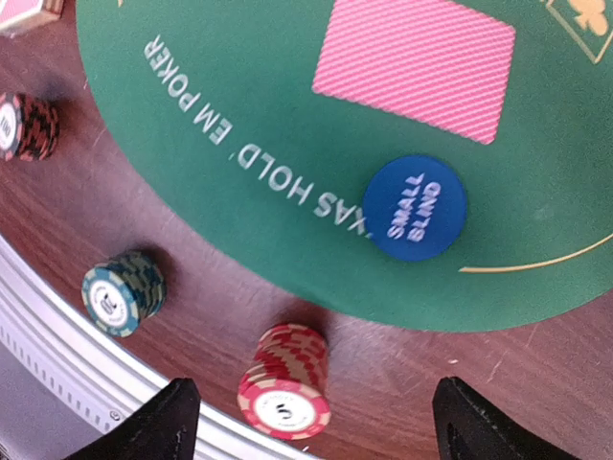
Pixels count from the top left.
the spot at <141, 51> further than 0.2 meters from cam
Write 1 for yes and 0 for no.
0
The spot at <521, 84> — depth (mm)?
Roughly 125 millimeters.
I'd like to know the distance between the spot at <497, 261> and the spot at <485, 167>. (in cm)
~4.8 centimeters
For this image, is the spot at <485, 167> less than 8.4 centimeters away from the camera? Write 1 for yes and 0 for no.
0
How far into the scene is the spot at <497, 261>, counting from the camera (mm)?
About 147 millimeters from the camera.
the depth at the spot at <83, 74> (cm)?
The spot at <83, 74> sits about 14.7 centimeters away.
